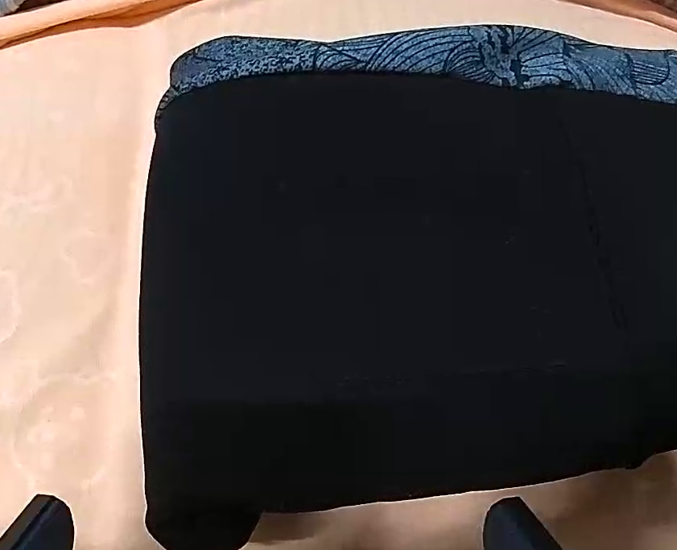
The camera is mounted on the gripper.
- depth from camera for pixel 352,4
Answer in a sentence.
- Seen from the camera, pixel 352,4 lies at a depth of 30.1 centimetres.
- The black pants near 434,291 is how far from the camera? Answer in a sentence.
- Looking through the camera, the black pants near 434,291 is about 10.6 centimetres away.
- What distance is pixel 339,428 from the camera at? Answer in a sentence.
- Pixel 339,428 has a depth from the camera of 9.3 centimetres.
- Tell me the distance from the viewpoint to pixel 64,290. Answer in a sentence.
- The range from the camera to pixel 64,290 is 22.8 centimetres.
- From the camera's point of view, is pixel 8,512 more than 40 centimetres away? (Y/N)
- N.
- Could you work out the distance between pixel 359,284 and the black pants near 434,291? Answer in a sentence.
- The direct distance between pixel 359,284 and the black pants near 434,291 works out to 1.6 centimetres.
